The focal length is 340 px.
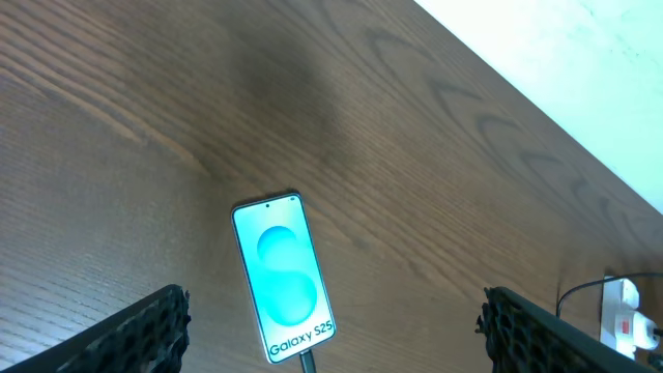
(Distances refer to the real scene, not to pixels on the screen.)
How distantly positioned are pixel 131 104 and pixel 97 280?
0.147m

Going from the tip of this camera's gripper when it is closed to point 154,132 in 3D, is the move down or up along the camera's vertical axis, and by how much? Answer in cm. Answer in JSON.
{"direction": "up", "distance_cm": 8.2}

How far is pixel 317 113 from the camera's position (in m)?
0.369

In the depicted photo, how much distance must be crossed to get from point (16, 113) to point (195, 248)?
16.6 centimetres

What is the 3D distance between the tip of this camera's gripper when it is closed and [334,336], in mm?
268

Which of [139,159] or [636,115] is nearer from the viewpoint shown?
[139,159]

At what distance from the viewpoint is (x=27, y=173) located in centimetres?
24.8

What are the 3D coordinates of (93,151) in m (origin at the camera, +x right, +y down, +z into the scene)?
(-0.194, -0.029, 0.269)

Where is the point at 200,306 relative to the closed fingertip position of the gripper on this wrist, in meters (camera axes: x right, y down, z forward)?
(-0.114, 0.068, 0.191)

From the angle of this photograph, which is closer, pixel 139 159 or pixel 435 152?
pixel 139 159

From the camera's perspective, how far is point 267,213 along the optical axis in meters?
0.318

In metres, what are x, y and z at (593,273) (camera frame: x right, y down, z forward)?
(0.438, 0.145, 0.564)

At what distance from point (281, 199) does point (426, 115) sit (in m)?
0.235

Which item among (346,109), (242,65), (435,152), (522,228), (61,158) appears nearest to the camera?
(61,158)

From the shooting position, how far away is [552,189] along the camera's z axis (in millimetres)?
549

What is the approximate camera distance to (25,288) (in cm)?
23.7

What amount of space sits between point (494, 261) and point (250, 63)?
398 mm

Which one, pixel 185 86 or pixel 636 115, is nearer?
pixel 185 86

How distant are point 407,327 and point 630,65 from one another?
0.463m

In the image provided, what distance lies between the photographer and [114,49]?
28.8 cm

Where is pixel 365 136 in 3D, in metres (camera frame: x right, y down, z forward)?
(0.036, -0.060, 0.394)

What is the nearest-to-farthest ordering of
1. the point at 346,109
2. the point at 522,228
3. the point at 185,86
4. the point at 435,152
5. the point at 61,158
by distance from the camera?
the point at 61,158, the point at 185,86, the point at 346,109, the point at 435,152, the point at 522,228

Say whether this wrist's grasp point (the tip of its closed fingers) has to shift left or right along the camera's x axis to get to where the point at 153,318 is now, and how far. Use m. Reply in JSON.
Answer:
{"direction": "left", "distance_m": 0.044}

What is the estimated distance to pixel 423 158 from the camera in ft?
1.409

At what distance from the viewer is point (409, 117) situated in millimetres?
430

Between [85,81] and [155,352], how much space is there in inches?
11.04

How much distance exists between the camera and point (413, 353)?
37.7 centimetres
